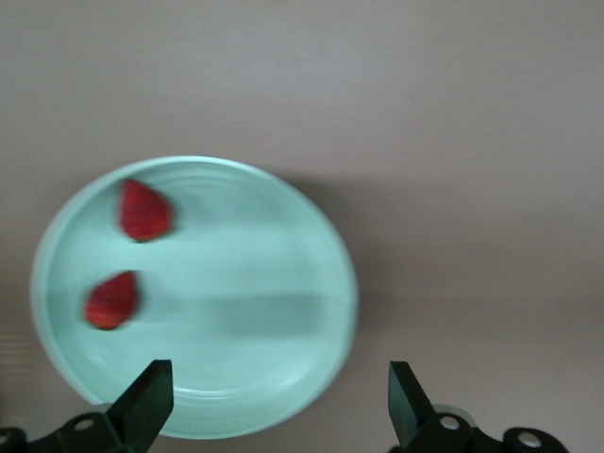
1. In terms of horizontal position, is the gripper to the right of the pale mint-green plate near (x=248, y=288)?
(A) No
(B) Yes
B
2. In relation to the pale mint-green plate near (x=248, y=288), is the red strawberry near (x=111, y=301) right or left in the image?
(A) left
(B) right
A
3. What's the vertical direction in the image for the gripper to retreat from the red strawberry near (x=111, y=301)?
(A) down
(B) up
A
